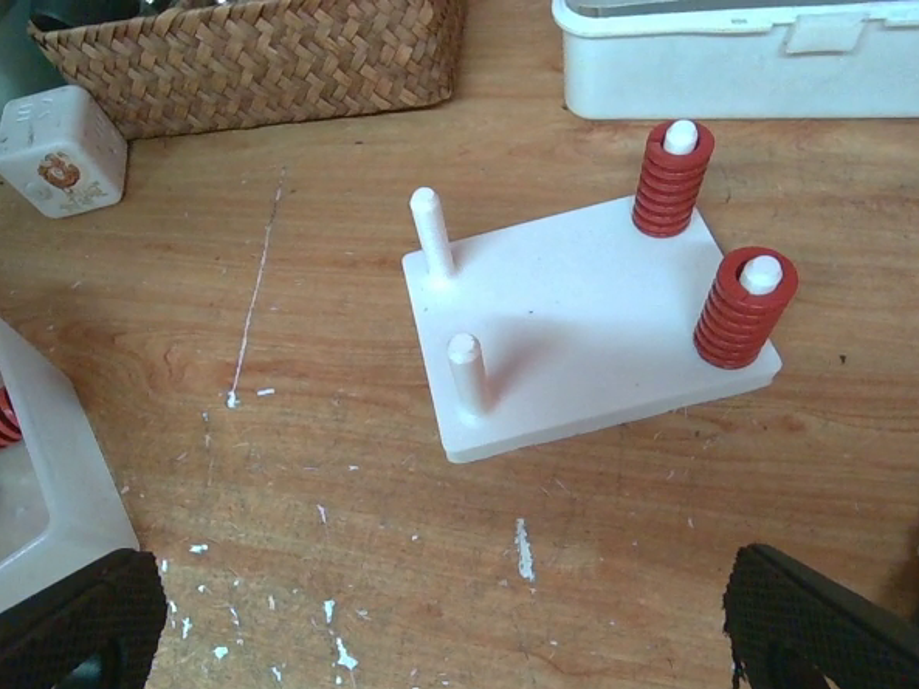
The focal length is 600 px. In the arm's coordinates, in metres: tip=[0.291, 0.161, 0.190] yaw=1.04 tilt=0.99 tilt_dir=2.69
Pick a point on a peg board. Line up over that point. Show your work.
Peg board: pixel (583, 325)
Spot straight below the gripper: (505, 655)
Gap right in the image ≈ 0.047 m
Gap up in the image ≈ 0.146 m
Image right, in the arm's axes = (cos(yaw), sin(yaw)) = (cos(1.04), sin(1.04)) = (0.506, 0.862)
Image up, in the arm's axes = (-sin(yaw), cos(yaw)) = (-0.862, 0.506)
Move = gap right × image right + gap up × image up = 0.047 × (0.506, 0.862) + 0.146 × (-0.862, 0.506) = (-0.102, 0.114) m
Goal = tip + move = (0.291, 0.161) + (-0.102, 0.114) = (0.189, 0.275) m
Distance to move = √((-0.102)² + 0.114²) = 0.153 m
Lined up already (within 0.02 m)? 0.153 ≥ 0.02, so no
